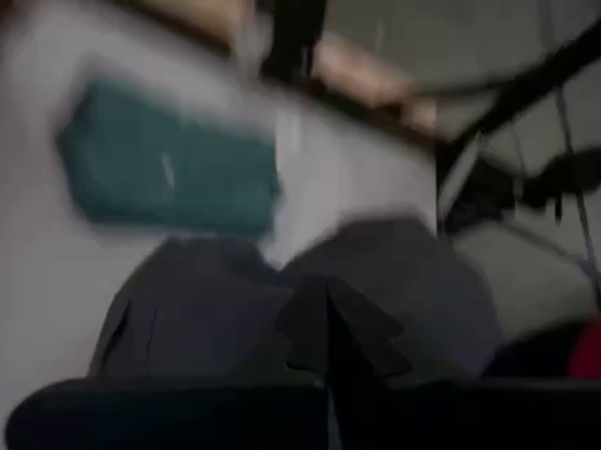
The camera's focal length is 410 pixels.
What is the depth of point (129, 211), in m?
0.504
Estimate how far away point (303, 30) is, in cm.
59.8
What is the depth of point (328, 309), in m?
0.087
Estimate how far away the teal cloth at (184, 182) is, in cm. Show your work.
Physical size ≈ 29.0 cm
Opposite edges: (61, 134), (272, 217)
Size in the image = √((272 - 61)² + (217 - 134)²) = 227 px
Distance = focal length · physical size / size in the image = 410 · 29.0 / 227 = 52.4 cm
